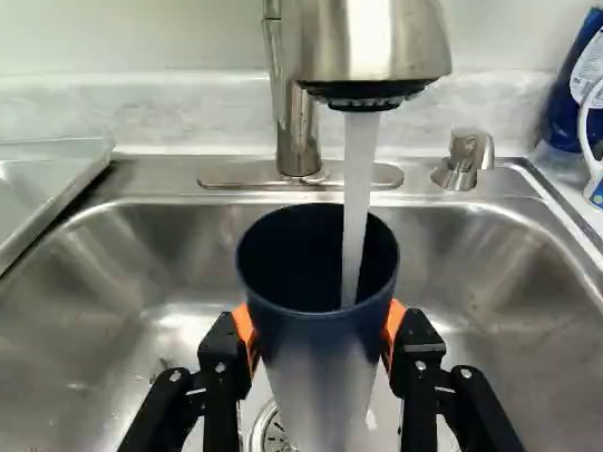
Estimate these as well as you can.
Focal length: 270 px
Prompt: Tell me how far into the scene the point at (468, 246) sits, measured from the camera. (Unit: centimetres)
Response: Approximately 31.2 cm.

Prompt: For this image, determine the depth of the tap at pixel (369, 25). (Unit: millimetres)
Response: Approximately 74 mm.

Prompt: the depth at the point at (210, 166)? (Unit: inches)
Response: Approximately 14.8 in.

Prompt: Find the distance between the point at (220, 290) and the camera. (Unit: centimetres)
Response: Approximately 41.2 cm.

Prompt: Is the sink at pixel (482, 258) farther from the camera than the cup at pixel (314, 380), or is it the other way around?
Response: The sink.

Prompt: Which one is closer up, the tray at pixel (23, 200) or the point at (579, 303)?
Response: The point at (579, 303).

